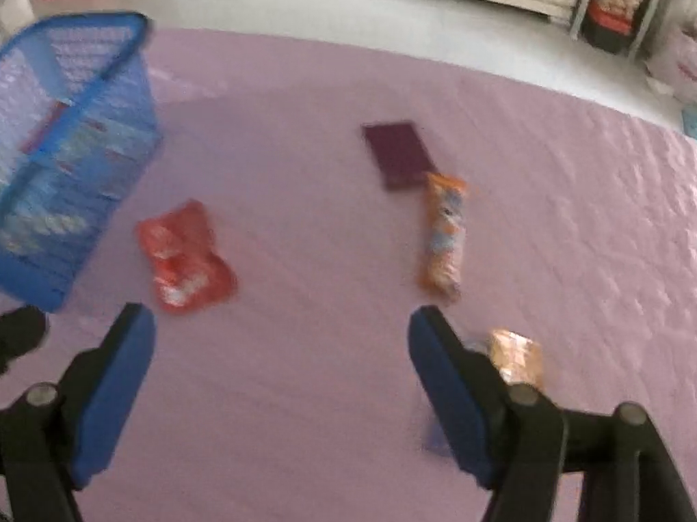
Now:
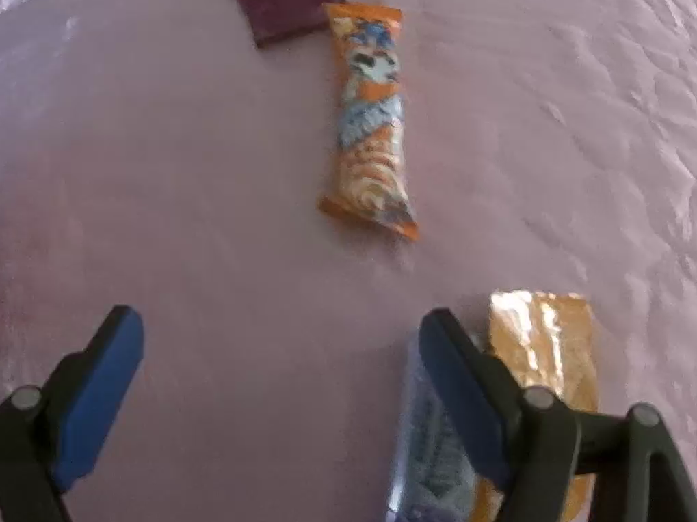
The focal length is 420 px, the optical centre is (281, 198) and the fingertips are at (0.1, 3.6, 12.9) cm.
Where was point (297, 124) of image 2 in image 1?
[405, 238]
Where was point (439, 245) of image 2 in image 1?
[470, 307]
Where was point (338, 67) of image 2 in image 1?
[430, 210]
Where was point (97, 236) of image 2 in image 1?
[281, 275]
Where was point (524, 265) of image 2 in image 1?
[511, 323]
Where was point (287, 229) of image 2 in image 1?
[398, 290]
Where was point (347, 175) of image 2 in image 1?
[433, 267]
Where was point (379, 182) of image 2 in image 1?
[448, 273]
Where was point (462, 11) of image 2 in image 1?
[500, 184]
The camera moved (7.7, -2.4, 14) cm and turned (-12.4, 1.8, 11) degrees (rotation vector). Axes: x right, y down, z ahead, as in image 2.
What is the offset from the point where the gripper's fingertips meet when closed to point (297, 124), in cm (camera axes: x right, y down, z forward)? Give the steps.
Same point in image 1: (405, 238)
Lens distortion: too large to triangulate
Depth by eye ≈ 17.0 cm
Right of the camera = (x - centre x) * depth / focal length = (297 - 281) * 17.0 / 420 = 0.6 cm
Down from the camera = (y - centre y) * depth / focal length = (124 - 198) * 17.0 / 420 = -3.0 cm
From the fingertips = (right, down, depth) - fingertips = (0.6, -3.0, 17.0) - (0.1, 3.6, 12.9) = (0.5, -6.6, 4.1) cm
Between the fingers? no
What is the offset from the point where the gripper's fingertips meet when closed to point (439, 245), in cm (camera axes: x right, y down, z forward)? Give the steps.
Same point in image 1: (470, 307)
Lens distortion: too large to triangulate
Depth by eye ≈ 14.3 cm
Right of the camera ≈ 5.7 cm
Down from the camera ≈ 1.7 cm
From the fingertips = (right, down, depth) - fingertips = (5.7, 1.7, 14.3) - (0.1, 3.6, 12.9) = (5.6, -1.9, 1.4) cm
Between the fingers? no
